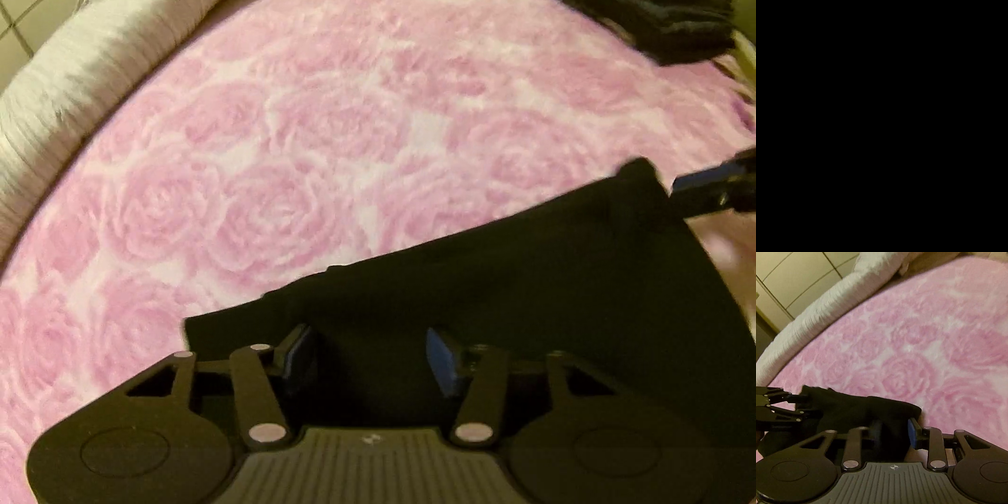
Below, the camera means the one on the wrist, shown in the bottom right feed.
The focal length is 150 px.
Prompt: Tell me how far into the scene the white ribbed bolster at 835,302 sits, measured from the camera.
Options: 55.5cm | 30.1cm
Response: 55.5cm

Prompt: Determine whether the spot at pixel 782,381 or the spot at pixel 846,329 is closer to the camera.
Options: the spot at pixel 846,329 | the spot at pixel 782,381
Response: the spot at pixel 846,329

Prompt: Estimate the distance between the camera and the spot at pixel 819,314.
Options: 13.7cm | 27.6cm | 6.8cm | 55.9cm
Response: 55.9cm

